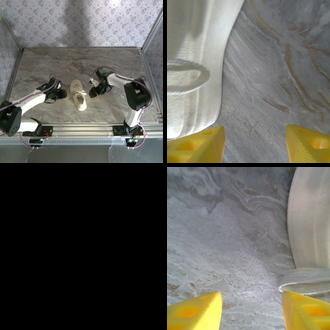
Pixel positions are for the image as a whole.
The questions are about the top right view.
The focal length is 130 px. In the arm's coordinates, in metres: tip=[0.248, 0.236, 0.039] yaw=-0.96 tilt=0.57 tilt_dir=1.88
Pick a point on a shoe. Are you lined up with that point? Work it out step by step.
Shoe: pixel (182, 61)
Where the gripper would land: (272, 114)
Error right in the picture ≈ -0.041 m
Error up in the picture ≈ 0.049 m
Picture right, in the arm's axes = (cos(yaw), sin(yaw)) = (cos(-0.96), sin(-0.96)) = (0.574, -0.819)
Picture up, in the arm's axes = (-sin(yaw), cos(yaw)) = (0.819, 0.574)
Move = error right × picture right + error up × picture up = -0.041 × (0.574, -0.819) + 0.049 × (0.819, 0.574) = (0.017, 0.062) m
New position = tip + move = (0.248, 0.236) + (0.017, 0.062) = (0.265, 0.298) m
Distance to move = √(0.017² + 0.062²) = 0.064 m
Lined up (within 0.02 m)? 0.064 ≥ 0.02, so no
